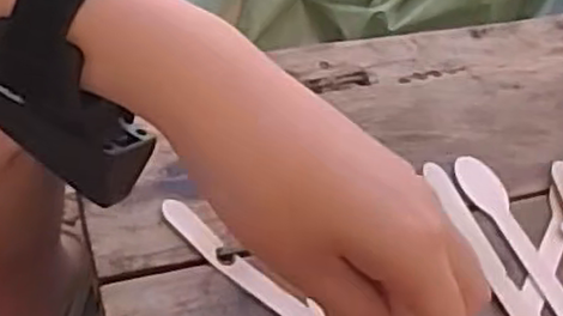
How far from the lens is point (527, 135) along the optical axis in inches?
22.03

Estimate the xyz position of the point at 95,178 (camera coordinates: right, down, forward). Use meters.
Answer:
(-0.075, 0.008, 0.325)

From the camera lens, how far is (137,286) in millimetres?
431

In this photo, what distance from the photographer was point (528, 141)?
0.555 m

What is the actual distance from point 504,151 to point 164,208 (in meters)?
0.236

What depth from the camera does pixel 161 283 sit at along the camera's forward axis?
17.12 inches

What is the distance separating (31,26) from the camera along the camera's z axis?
11.02 inches

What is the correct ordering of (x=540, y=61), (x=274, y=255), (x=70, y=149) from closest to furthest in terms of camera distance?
(x=274, y=255), (x=70, y=149), (x=540, y=61)

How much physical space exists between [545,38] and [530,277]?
0.769 feet

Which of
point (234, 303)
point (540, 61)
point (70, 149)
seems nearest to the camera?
point (70, 149)

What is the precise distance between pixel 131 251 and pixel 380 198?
214 mm

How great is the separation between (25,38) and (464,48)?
1.323 ft

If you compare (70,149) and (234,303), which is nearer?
(70,149)

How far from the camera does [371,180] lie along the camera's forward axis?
10.67 inches

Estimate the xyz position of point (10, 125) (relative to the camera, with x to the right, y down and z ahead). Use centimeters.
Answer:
(-11.1, -1.4, 33.3)

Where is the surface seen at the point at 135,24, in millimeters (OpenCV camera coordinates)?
(-49, -45, 272)

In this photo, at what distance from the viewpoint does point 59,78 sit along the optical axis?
288mm

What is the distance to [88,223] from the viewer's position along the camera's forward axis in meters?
0.451

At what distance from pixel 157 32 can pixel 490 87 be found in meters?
0.369

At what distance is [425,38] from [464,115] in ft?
0.265

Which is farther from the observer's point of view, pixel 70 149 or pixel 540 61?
pixel 540 61

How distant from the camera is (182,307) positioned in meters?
0.427
